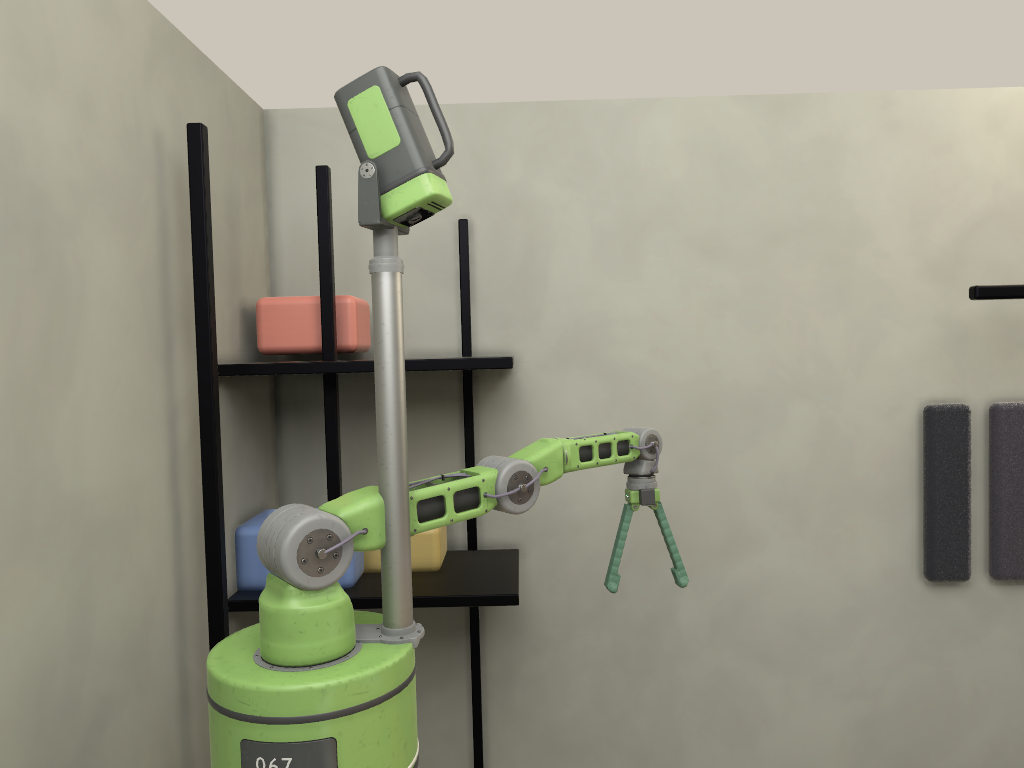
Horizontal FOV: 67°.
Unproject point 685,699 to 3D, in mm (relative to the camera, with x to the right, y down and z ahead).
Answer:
(544, 989, 2417)

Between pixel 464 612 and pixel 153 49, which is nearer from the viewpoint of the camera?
pixel 153 49

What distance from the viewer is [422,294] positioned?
2.371 m

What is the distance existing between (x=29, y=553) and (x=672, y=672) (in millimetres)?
1862

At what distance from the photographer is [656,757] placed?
2.426m

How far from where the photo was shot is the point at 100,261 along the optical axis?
1411 mm

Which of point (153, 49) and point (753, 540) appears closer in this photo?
point (153, 49)

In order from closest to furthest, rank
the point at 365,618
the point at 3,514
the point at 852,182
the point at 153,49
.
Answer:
the point at 3,514 < the point at 365,618 < the point at 153,49 < the point at 852,182

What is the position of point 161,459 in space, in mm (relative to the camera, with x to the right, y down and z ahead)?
(-741, 160, 1630)

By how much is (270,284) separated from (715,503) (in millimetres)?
1532

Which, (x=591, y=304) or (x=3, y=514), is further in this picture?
(x=591, y=304)

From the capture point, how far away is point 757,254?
235.5cm

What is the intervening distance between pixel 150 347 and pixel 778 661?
79.23 inches

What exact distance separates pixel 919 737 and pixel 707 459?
110.3cm

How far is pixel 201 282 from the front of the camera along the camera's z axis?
65.33 inches

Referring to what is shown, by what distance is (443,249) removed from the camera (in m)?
2.364

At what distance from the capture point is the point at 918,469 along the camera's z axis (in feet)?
7.803

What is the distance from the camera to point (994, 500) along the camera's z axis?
7.696 ft

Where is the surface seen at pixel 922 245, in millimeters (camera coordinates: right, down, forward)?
(1250, -422, 2348)

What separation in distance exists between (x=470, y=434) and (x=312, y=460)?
500 millimetres

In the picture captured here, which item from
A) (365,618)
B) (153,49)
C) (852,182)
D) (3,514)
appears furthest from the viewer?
(852,182)

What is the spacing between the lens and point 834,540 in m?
2.391

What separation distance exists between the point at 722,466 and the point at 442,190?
147.1cm
